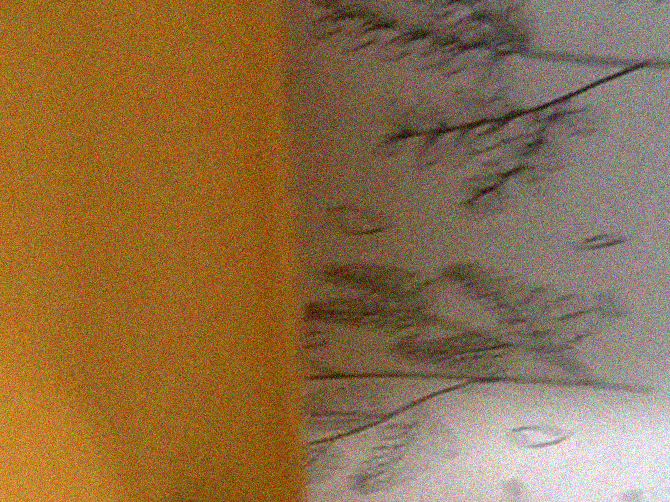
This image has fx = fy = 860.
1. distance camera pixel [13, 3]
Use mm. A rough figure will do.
111mm
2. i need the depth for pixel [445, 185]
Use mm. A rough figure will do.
109mm
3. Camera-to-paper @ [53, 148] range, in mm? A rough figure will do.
117mm
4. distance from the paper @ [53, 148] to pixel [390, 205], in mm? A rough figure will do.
48mm
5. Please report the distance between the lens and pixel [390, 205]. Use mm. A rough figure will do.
111mm
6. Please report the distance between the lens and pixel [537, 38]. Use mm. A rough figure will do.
102mm
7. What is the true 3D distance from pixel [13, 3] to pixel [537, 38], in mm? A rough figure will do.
68mm
